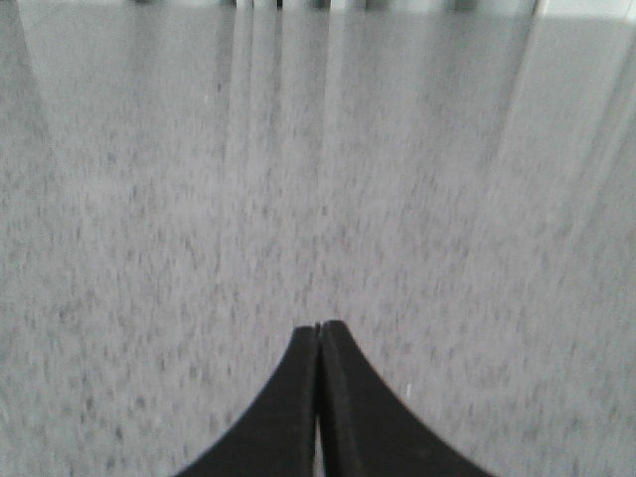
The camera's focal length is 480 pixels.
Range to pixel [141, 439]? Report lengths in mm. Estimated at 144 mm.
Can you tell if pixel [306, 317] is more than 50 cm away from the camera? No
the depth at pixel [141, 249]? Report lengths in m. Looks like 0.21 m.
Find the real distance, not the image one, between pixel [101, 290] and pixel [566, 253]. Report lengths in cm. 20 cm
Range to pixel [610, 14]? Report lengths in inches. Roughly 25 in.
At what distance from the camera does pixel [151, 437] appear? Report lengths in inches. It's about 6 in away.
